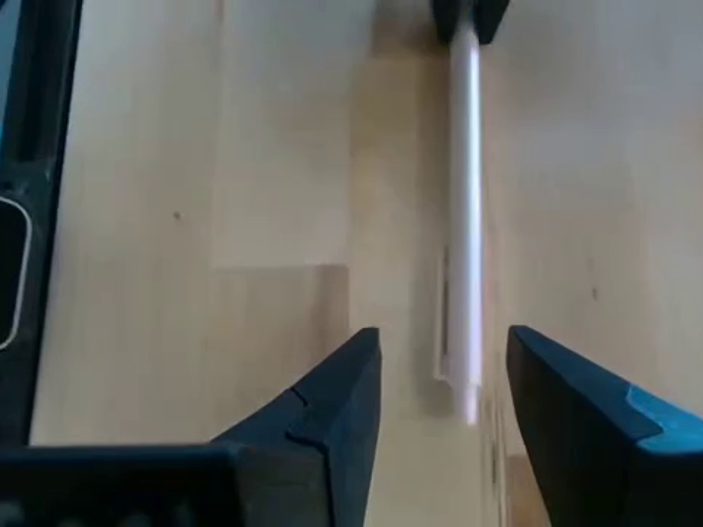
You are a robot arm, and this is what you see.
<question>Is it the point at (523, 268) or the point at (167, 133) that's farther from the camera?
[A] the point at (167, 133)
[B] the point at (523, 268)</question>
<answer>[A] the point at (167, 133)</answer>
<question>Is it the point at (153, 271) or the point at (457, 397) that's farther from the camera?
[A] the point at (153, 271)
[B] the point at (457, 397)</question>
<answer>[A] the point at (153, 271)</answer>
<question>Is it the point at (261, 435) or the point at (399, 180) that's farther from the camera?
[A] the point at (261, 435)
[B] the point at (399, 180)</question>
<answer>[B] the point at (399, 180)</answer>
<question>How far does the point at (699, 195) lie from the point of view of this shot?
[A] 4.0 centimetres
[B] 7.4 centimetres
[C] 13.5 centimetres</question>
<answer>[C] 13.5 centimetres</answer>
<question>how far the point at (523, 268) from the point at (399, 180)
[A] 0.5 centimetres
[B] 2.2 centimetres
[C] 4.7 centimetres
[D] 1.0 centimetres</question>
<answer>[C] 4.7 centimetres</answer>
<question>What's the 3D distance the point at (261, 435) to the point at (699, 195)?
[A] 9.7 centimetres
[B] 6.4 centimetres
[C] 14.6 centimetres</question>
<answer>[C] 14.6 centimetres</answer>
